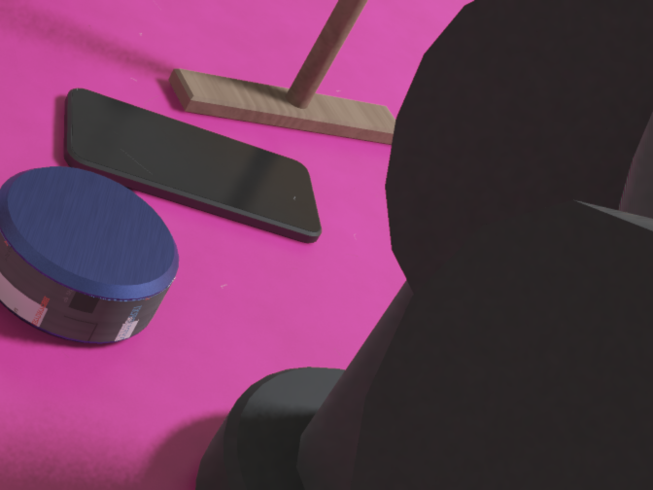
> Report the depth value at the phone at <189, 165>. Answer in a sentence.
The phone at <189, 165> appears at a camera distance of 0.702 m.
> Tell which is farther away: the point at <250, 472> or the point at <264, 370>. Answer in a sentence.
Of the point at <250, 472> and the point at <264, 370>, the more remote from the camera is the point at <264, 370>.
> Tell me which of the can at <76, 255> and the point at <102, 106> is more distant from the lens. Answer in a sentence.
Comparing the can at <76, 255> with the point at <102, 106>, the object at greater depth is the point at <102, 106>.
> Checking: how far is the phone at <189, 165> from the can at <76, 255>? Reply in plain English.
Straight-line distance, the phone at <189, 165> to the can at <76, 255>: 0.158 m.
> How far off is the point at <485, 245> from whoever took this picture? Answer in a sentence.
The point at <485, 245> sits 0.249 m from the camera.
